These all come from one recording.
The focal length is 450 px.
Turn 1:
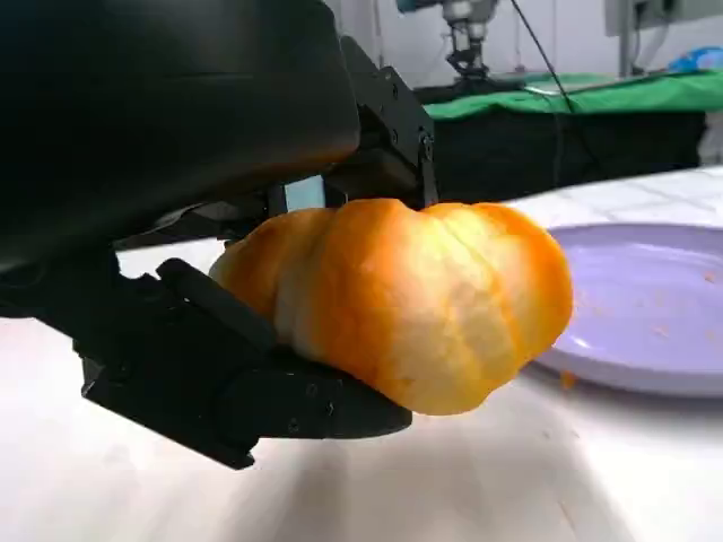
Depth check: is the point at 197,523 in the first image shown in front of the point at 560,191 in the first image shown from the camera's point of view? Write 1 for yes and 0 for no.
1

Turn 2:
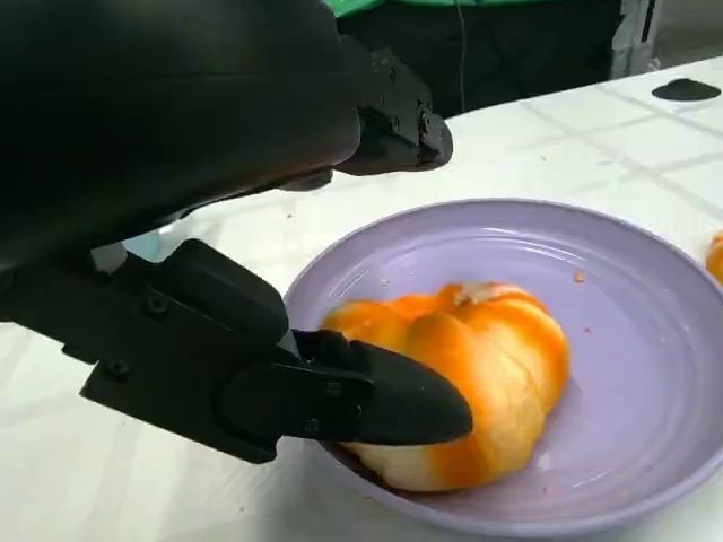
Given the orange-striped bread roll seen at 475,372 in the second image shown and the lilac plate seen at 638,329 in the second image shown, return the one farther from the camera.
The lilac plate.

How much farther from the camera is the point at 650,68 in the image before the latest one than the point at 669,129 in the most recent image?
111.2 cm.

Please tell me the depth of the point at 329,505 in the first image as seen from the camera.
16.1 cm.

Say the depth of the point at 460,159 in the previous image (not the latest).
83.4 cm.

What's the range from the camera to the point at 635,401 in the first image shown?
19.2 cm.

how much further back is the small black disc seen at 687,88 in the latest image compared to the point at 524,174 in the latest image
10.4 cm.

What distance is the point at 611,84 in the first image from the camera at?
82.9 cm.

